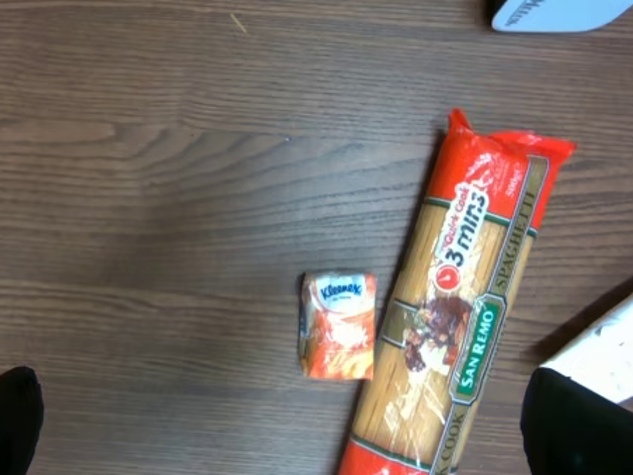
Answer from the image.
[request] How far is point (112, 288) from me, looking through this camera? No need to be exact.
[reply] 13 in
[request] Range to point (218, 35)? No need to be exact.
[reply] 13 in
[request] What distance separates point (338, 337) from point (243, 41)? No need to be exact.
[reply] 9 in
